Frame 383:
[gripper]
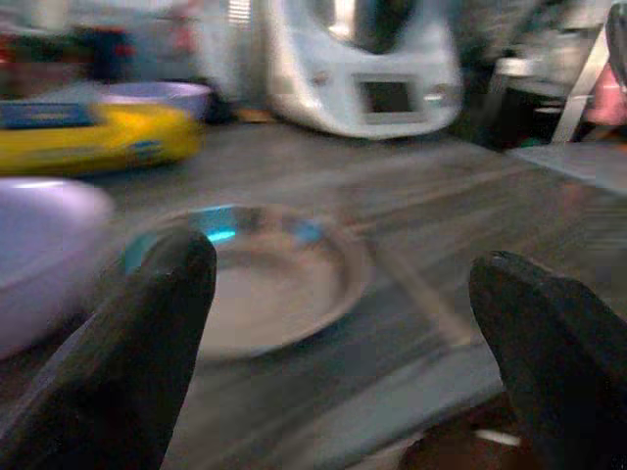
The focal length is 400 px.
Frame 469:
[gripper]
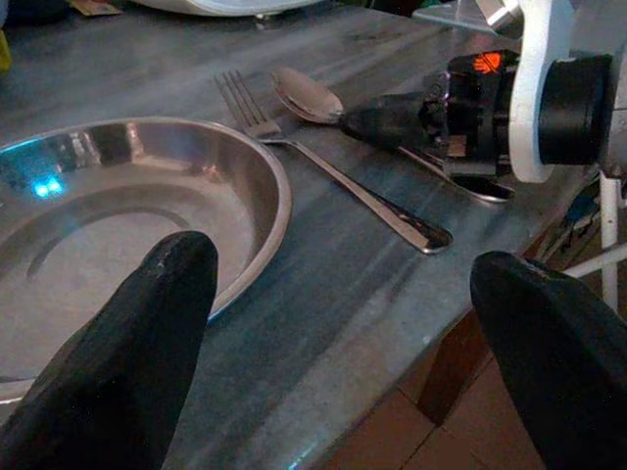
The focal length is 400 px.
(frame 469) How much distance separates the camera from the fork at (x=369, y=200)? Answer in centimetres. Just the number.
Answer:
20.8
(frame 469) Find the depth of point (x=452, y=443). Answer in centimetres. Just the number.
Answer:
80.2
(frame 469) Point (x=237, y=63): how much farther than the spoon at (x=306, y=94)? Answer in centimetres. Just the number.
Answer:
8.5
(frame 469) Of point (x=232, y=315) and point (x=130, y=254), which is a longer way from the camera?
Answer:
point (x=130, y=254)
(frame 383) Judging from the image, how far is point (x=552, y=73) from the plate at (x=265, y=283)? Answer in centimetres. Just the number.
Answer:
75.9
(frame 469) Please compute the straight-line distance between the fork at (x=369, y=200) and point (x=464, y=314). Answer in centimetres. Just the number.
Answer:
7.6
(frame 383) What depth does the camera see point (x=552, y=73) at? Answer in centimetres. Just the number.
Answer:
74.7
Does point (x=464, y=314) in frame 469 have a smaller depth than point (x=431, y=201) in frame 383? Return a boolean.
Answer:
true
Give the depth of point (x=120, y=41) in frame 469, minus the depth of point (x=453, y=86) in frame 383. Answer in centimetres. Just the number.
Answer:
-21.3
